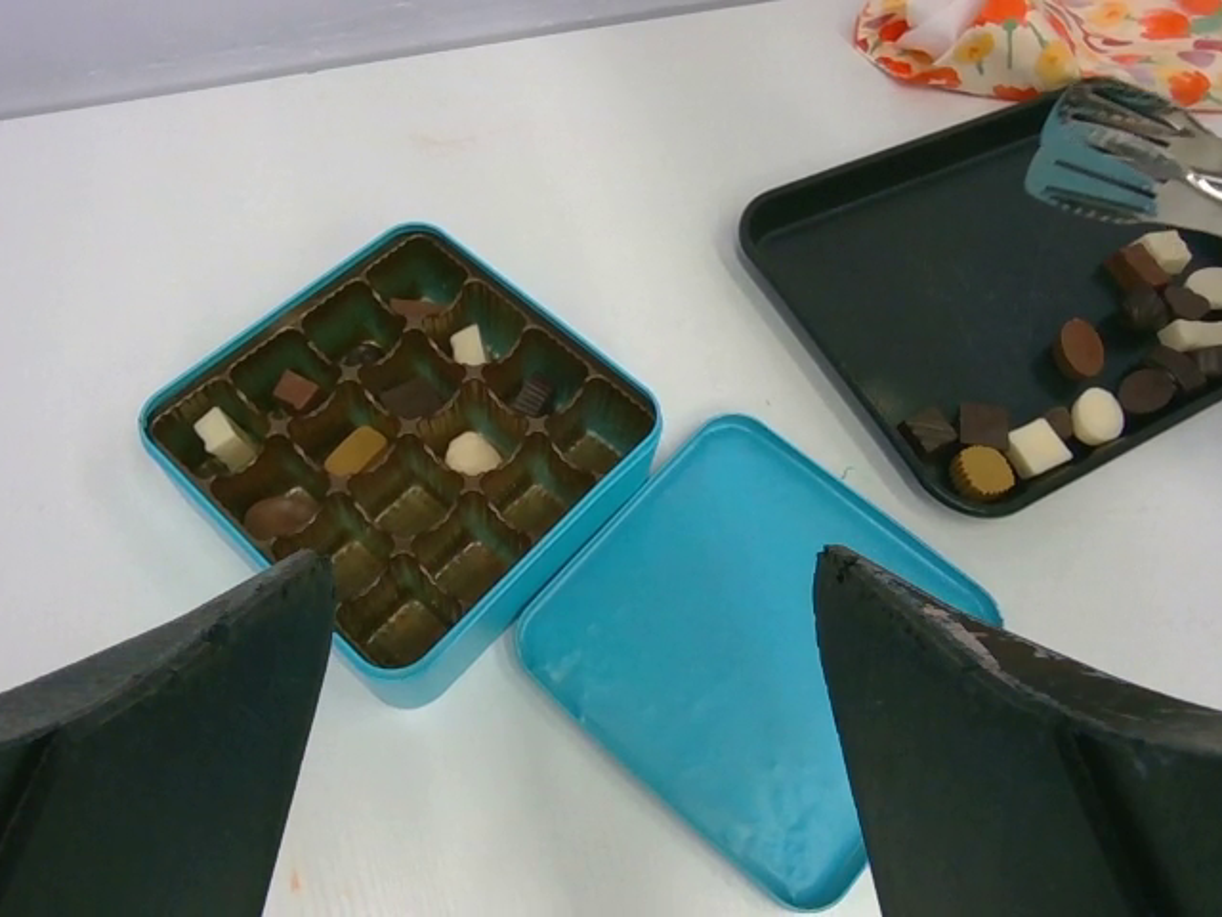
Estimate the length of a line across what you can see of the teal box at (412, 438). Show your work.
Real size ≈ 18.8 cm
Endpoints: (285, 304), (547, 580)
Size in pixels = √((547 - 285)² + (580 - 304)²) = 381 px
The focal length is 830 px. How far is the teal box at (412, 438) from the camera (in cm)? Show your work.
Distance from the camera = focal length × real size / size in pixels = 830 × 18.8 / 381 = 41.0 cm
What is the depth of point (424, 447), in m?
0.405
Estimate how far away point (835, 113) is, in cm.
58.6
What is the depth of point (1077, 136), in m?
0.365
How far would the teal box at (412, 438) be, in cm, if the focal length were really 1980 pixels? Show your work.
Distance from the camera = focal length × real size / size in pixels = 1980 × 18.8 / 381 = 97.7 cm
